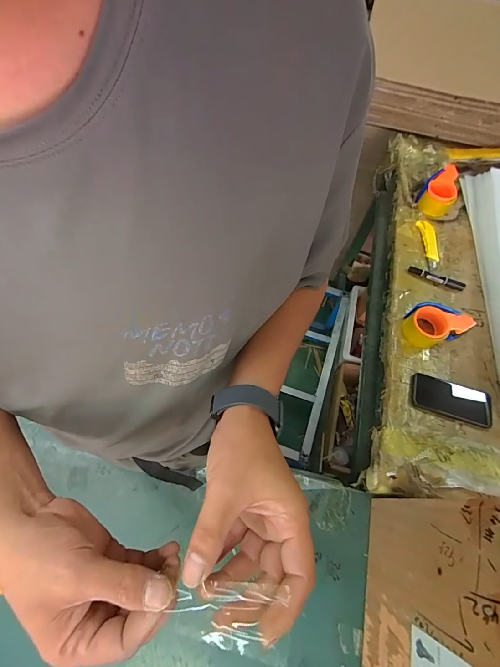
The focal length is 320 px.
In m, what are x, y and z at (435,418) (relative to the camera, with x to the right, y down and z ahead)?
(0.386, 0.179, 0.685)

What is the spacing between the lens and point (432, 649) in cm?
41.5

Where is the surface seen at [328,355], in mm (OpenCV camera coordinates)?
(279, 81, 1161)

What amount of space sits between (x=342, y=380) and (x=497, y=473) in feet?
2.498

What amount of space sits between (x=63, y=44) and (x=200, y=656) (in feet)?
2.624

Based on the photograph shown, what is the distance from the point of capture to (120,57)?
13.6 cm

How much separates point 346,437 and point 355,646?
814 millimetres

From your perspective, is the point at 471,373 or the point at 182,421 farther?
the point at 471,373

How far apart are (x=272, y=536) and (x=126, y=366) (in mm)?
175

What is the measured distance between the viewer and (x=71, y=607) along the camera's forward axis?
218 millimetres

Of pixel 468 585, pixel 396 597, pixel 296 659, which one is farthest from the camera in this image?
pixel 296 659

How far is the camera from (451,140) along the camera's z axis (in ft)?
3.428

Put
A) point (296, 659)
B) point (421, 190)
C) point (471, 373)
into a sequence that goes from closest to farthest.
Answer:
1. point (296, 659)
2. point (471, 373)
3. point (421, 190)

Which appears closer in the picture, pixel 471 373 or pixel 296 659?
pixel 296 659

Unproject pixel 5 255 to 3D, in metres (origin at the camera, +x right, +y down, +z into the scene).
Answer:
(-0.130, -0.041, 0.170)

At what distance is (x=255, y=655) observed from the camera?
209 millimetres

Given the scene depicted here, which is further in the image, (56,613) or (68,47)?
(56,613)

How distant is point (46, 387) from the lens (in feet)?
0.879

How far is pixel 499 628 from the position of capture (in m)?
0.331

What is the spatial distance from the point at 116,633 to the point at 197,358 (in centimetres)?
19.9

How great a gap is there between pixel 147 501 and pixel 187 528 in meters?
0.099

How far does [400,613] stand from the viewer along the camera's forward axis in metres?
0.495

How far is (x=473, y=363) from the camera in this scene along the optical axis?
2.475 feet
